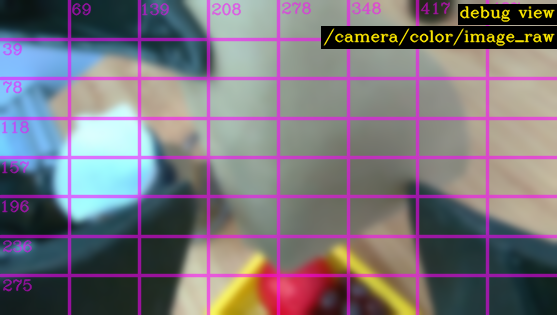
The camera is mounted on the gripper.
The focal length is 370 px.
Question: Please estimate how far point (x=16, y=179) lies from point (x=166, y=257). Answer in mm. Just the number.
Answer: 443

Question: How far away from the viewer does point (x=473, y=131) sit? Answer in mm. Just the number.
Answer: 428

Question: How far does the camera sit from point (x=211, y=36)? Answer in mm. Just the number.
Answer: 107

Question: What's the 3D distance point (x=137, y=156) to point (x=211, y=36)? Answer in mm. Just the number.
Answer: 265

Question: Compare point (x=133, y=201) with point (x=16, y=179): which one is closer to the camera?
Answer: point (x=133, y=201)

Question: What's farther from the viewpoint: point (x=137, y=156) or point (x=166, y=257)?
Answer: point (x=137, y=156)

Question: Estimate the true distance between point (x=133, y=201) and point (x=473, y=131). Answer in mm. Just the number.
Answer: 376

